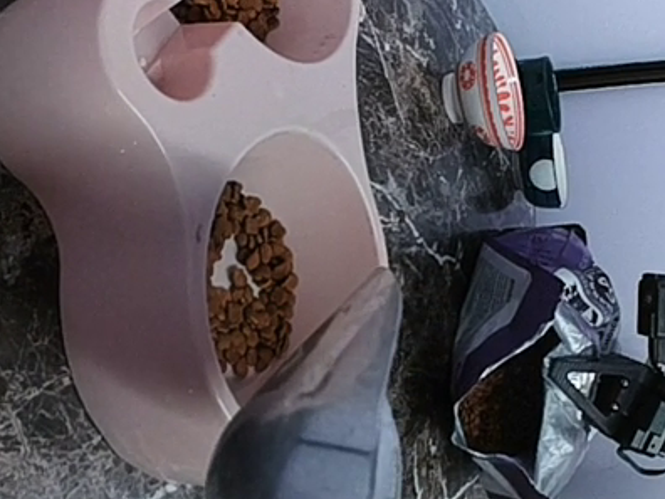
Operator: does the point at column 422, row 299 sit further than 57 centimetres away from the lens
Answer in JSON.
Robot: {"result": false}
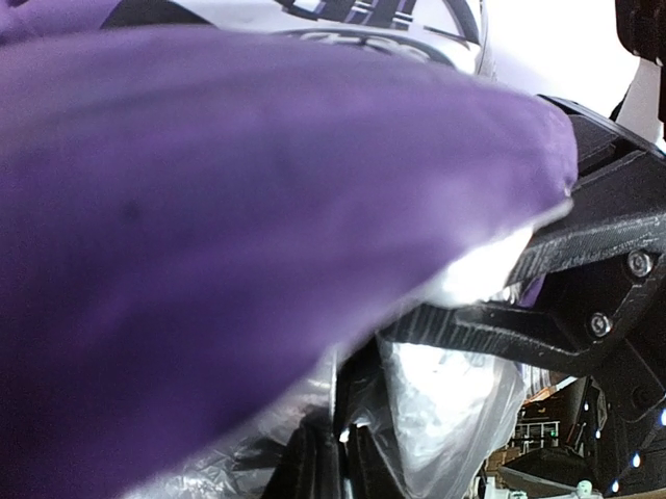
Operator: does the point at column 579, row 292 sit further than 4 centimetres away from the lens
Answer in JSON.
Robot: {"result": true}
